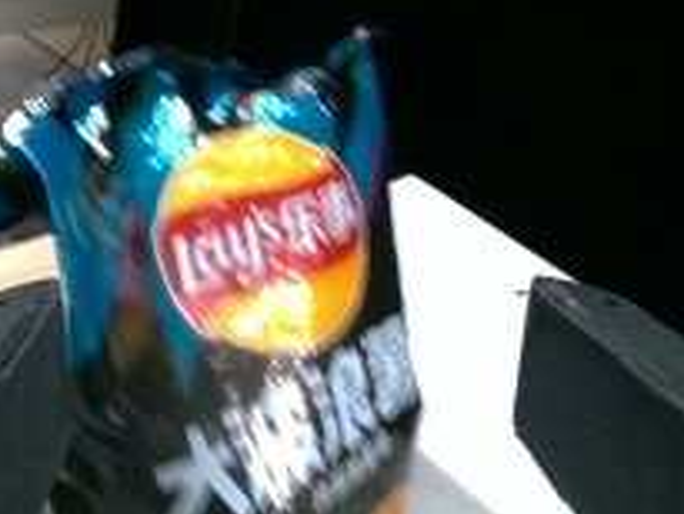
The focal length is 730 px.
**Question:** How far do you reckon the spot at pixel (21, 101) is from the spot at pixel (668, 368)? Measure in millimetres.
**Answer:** 1930 millimetres.

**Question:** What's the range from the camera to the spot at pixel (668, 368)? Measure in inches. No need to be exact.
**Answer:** 3 inches.

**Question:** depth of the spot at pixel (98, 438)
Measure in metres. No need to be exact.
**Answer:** 0.12 metres.

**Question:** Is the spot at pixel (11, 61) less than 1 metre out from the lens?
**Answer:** No.

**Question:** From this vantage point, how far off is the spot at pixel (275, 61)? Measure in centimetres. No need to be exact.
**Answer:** 143 centimetres.

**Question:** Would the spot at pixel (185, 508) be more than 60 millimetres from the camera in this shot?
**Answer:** Yes.

